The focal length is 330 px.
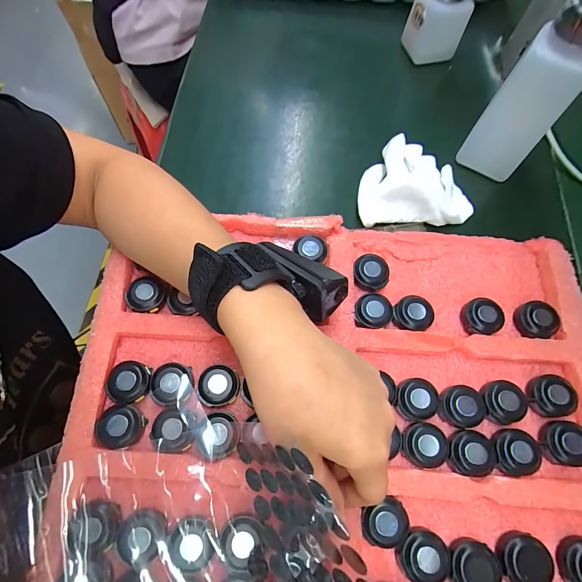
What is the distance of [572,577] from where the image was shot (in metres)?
0.20

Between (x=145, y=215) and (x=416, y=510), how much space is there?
10.45 inches

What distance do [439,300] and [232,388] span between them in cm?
18.2

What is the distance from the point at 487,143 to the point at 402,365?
0.23 m

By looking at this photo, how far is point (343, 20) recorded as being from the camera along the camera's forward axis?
0.47 meters

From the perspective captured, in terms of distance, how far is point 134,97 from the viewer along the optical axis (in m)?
0.81

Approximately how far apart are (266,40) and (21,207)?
1.580 ft

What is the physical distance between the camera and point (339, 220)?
291mm

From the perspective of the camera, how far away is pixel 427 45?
1.329ft

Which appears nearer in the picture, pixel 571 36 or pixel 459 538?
pixel 459 538

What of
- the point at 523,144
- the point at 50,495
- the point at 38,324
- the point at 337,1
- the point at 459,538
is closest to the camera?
the point at 50,495

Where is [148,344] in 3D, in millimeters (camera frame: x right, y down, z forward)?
(-111, 43, 247)

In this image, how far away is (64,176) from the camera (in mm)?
213

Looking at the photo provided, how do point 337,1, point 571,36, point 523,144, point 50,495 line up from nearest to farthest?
point 50,495 → point 571,36 → point 523,144 → point 337,1

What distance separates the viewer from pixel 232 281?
168 mm

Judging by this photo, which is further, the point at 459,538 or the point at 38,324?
the point at 38,324

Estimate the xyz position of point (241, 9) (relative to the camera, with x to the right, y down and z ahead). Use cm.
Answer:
(-7.4, -40.8, 51.4)

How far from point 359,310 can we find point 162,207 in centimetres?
16.1

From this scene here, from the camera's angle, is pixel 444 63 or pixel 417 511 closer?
pixel 417 511

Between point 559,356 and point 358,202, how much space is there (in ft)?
0.66

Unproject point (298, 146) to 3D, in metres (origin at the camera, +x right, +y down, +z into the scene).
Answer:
(0.007, -0.150, 0.362)

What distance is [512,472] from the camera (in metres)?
0.22

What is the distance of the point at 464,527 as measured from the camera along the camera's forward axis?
21.1cm
